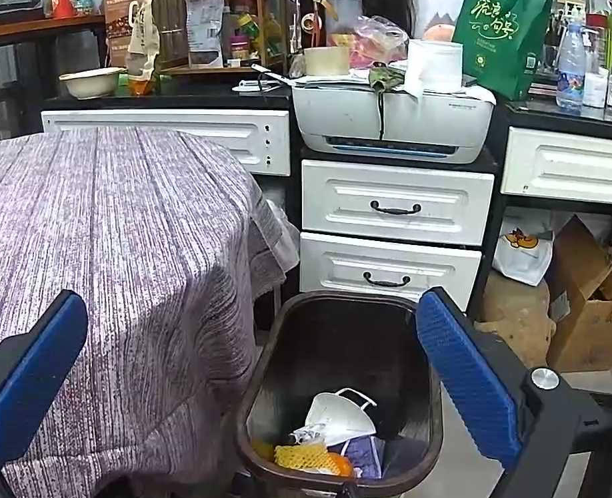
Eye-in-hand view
### Is the spot at pixel (297, 381) more distant from the camera than 110 centimetres? Answer yes or no.
No

### Give a pixel on the dark trash bin, and its distance along the optical axis in cm. If it isn't there, say None.
(426, 442), 39.3 centimetres

### Has the spot at pixel (137, 450) got more than 40 centimetres of space between it and the camera? Answer yes or no.
No

